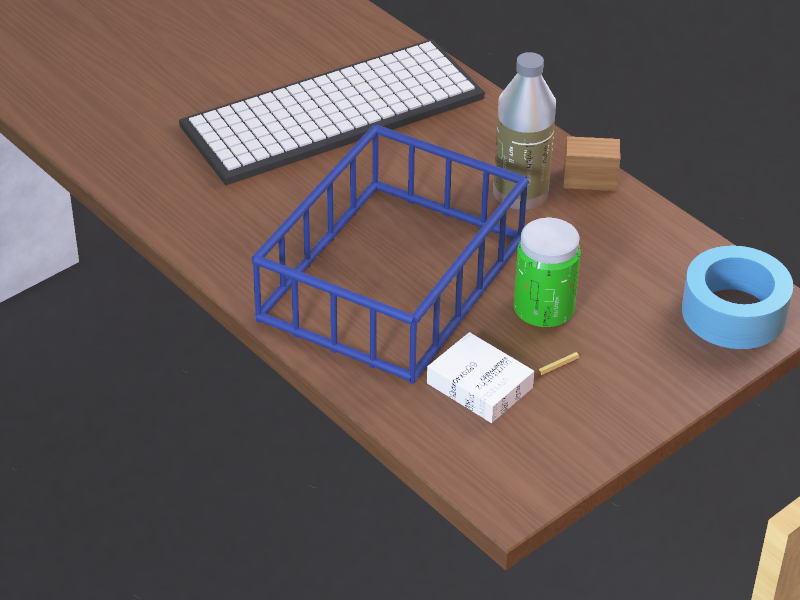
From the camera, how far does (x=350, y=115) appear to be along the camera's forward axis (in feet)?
7.703

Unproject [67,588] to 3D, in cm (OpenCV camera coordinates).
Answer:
(-46.7, 40.5, 269.5)

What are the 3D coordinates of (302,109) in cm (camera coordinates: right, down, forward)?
(-12.0, -23.4, 235.6)

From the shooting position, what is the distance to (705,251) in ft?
6.969

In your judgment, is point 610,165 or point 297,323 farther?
point 610,165

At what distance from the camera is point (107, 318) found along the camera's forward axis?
3100 millimetres

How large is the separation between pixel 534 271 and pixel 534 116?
0.209 meters

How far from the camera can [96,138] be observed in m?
2.336

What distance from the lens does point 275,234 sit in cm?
206.5

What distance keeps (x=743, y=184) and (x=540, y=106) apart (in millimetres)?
1293

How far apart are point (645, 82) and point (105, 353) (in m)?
1.181

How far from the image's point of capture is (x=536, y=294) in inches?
81.26

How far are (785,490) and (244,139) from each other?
3.423 ft

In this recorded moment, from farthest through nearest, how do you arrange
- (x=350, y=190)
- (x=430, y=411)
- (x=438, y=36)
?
(x=438, y=36) → (x=350, y=190) → (x=430, y=411)

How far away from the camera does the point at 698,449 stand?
2.905 metres

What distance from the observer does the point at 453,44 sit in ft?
12.039

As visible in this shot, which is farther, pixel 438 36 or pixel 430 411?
pixel 438 36

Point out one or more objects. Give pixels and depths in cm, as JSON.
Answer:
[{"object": "block", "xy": [591, 163], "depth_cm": 224.8}, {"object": "bottle", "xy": [525, 132], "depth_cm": 217.1}]
